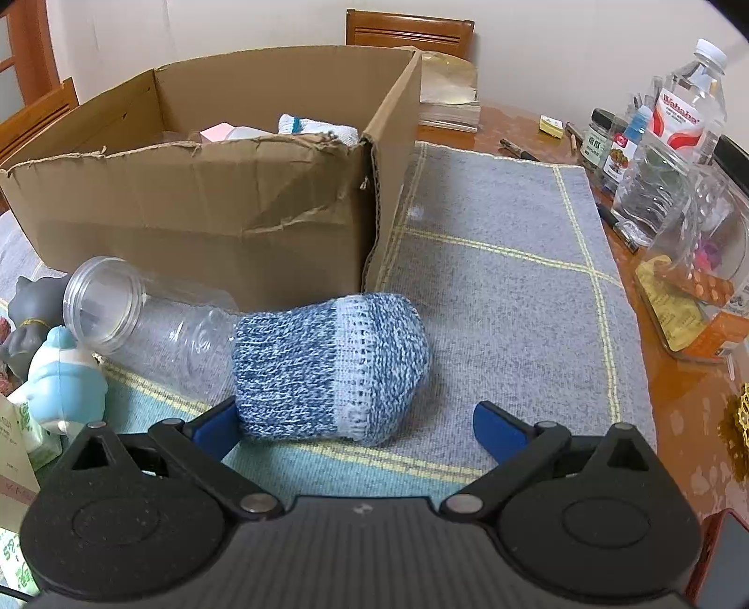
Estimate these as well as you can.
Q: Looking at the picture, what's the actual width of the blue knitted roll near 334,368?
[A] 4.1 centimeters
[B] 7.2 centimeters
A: [B] 7.2 centimeters
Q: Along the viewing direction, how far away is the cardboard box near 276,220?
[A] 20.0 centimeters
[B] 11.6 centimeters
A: [B] 11.6 centimeters
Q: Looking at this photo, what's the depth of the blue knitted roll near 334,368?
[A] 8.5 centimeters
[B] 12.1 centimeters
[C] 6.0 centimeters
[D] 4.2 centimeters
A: [B] 12.1 centimeters
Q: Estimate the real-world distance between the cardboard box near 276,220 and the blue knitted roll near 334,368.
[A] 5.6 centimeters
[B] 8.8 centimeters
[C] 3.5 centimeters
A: [A] 5.6 centimeters
